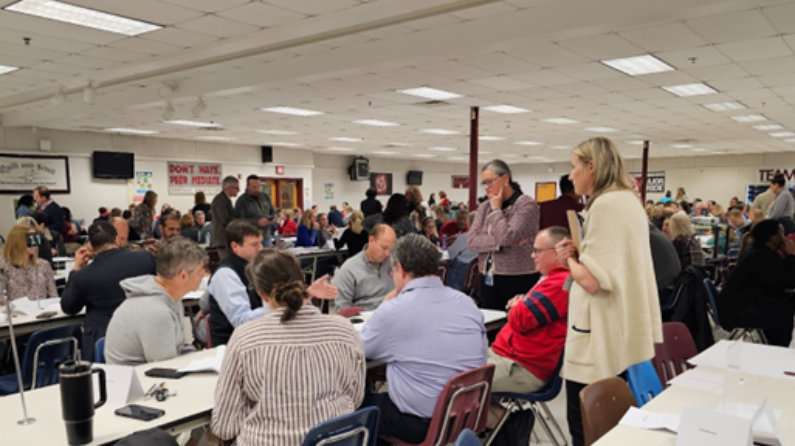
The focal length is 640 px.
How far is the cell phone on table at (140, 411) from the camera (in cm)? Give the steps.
Edge pixels: (118, 408), (161, 416)
True size ~ 15.4 cm
Apparent size = sqrt((161 - 118)**2 + (416 - 408)**2) = 44 px
Distance = focal length * true size / apparent size = 640 * 15.4 / 44 = 224.0 cm
